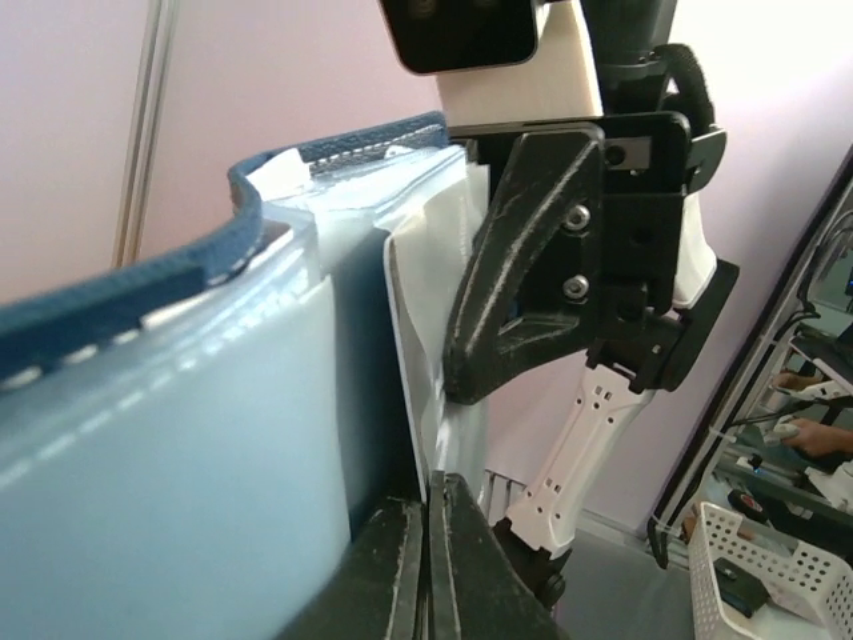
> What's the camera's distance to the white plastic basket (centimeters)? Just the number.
79.2
